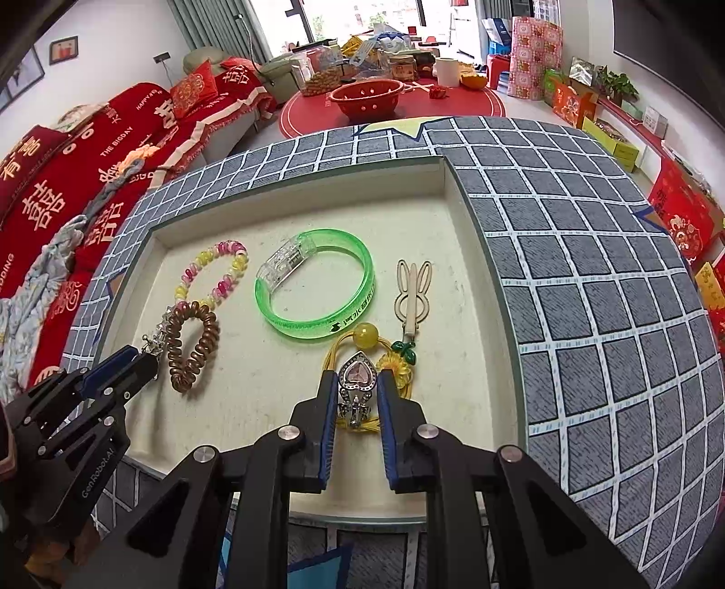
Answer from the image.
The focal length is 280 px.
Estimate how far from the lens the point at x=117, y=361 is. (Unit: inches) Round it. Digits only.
6
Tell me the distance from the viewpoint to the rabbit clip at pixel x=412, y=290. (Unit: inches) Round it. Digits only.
6
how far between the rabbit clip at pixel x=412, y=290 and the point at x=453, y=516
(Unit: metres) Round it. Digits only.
0.13
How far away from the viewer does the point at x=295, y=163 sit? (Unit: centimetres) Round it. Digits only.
27
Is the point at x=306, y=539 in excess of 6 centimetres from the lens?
Yep.
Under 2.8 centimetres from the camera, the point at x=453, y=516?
Nope.
